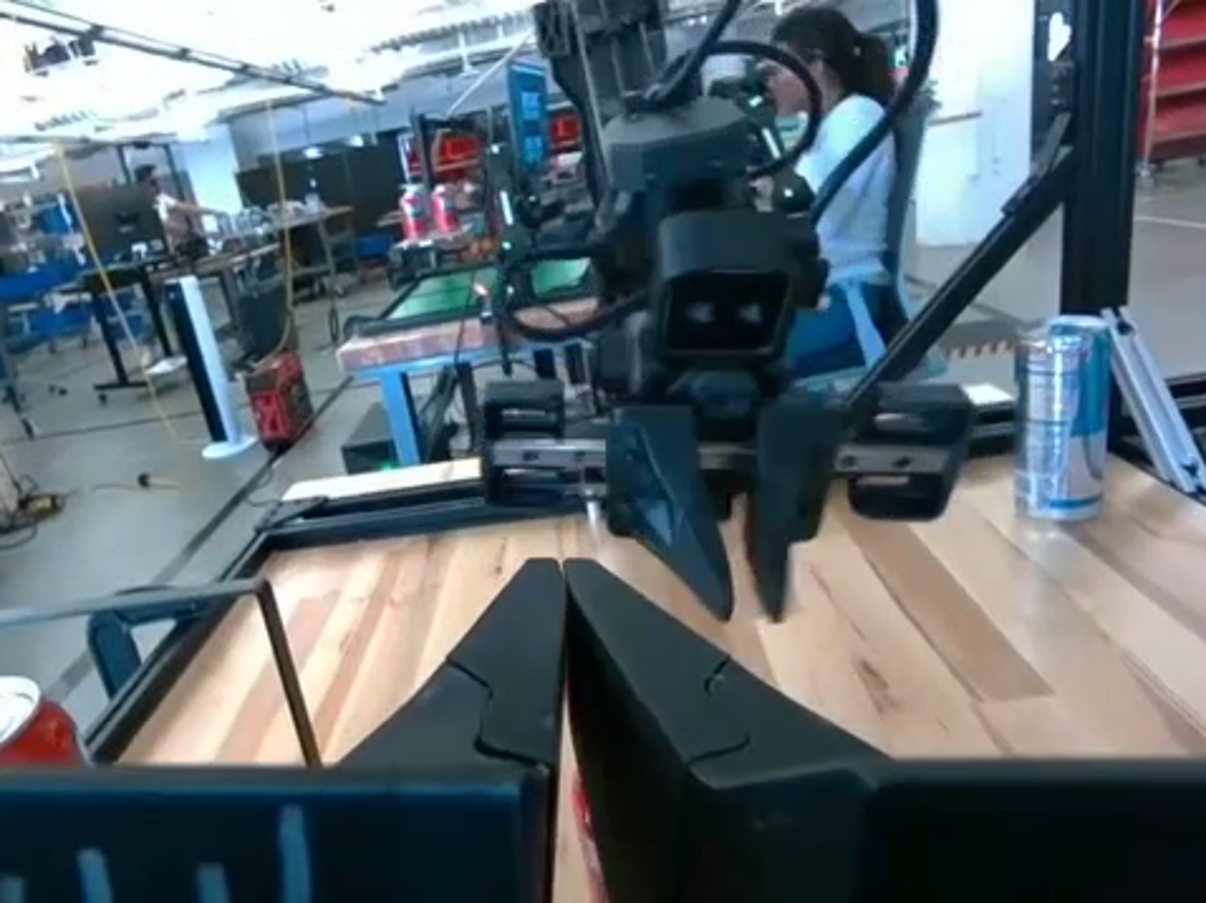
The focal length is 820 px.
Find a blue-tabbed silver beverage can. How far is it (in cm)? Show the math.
Position in the image: (1065, 349)
Edge pixels: (1061, 518), (1065, 317)
Size in pixels = √((1065 − 1061)² + (518 − 317)²) = 201 px
Physical size ≈ 13.9 cm
Distance = focal length × physical size / size in pixels = 820 × 13.9 / 201 = 56.7 cm
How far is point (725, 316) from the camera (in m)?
0.302
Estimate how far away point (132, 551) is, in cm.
312.4
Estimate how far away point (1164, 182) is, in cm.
525.4
